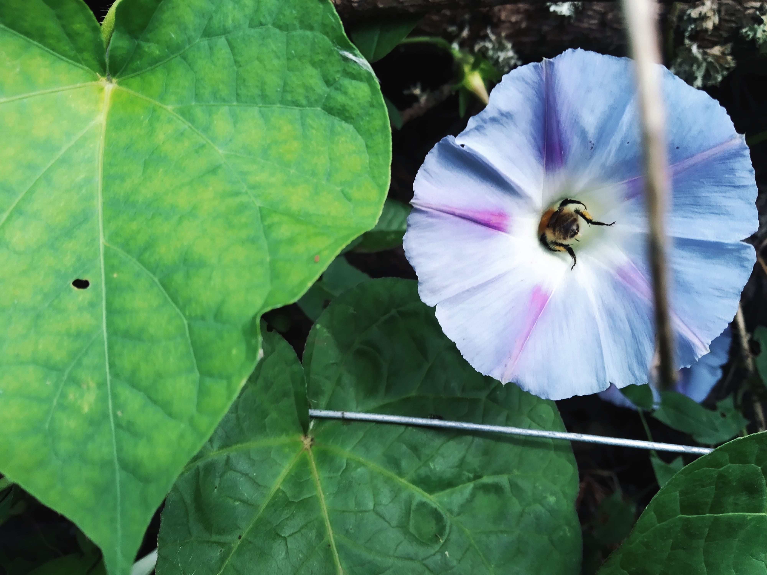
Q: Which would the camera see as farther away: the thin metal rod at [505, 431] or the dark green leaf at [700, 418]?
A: The dark green leaf is further.
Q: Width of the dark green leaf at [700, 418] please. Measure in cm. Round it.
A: I'd put it at 1 centimeter.
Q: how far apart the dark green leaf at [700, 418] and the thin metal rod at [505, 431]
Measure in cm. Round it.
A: My estimate is 8 centimeters.
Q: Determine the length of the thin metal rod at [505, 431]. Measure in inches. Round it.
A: I'd say 3 inches.
